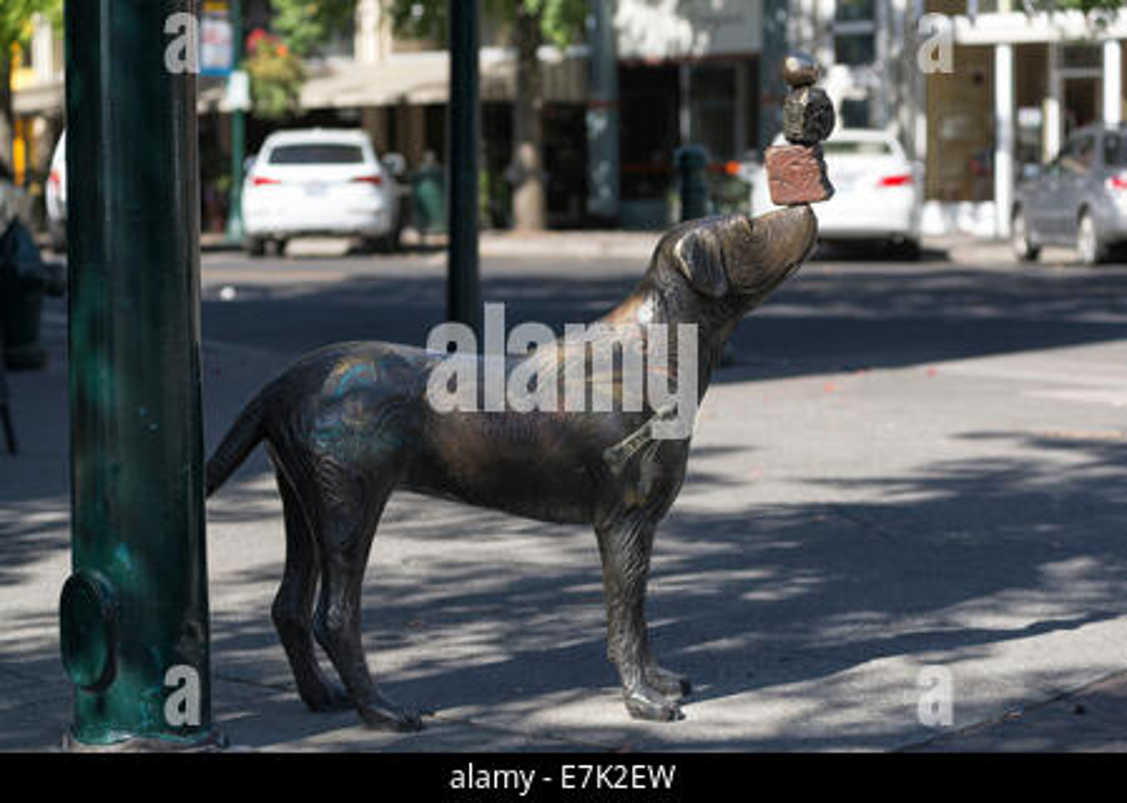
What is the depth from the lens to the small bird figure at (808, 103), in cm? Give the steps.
Edges: (804, 53), (804, 145)
True size across the view ≈ 22.9 cm
Size in pixels = 145 - 53 = 92 px
Focal length ≈ 2030 px
Depth = focal length × true size / size in pixels = 2030 × 22.9 / 92 = 505.3 cm
